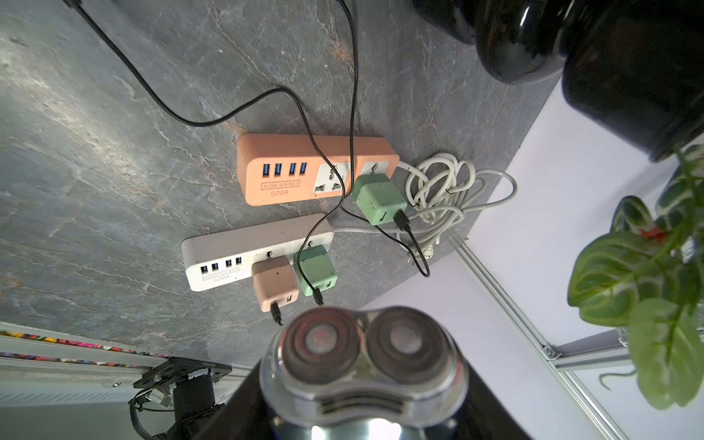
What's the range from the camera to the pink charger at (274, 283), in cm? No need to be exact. ~26 cm
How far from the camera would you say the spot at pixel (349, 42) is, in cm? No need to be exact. ~19 cm
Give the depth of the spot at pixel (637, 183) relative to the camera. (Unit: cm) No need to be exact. ~38 cm
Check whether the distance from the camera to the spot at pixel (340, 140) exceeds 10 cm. yes
